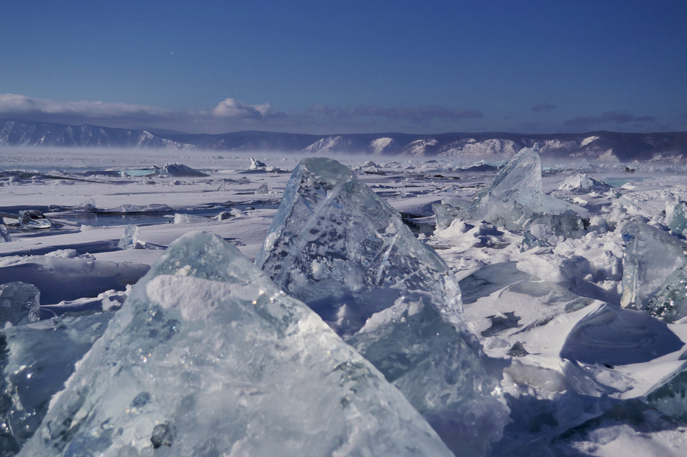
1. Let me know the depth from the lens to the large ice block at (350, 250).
The range from the camera to the large ice block at (350, 250) is 1.98 m.
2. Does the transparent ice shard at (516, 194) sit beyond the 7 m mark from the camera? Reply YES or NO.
NO
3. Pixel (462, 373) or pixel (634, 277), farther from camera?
In this photo, of pixel (462, 373) and pixel (634, 277), the more distant one is pixel (634, 277).
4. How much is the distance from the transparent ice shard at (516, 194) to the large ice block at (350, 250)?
The estimated distance from the large ice block at (350, 250) to the transparent ice shard at (516, 194) is 3.35 m.
